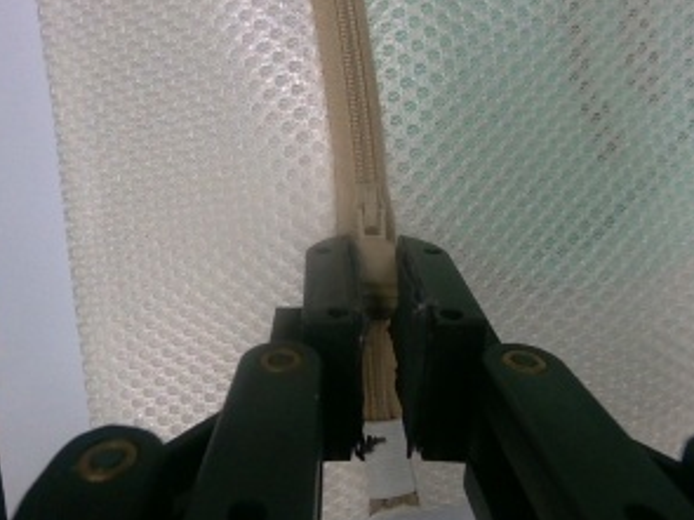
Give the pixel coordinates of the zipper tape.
(349, 81)
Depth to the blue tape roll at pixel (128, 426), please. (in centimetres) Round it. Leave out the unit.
blue tape roll not found
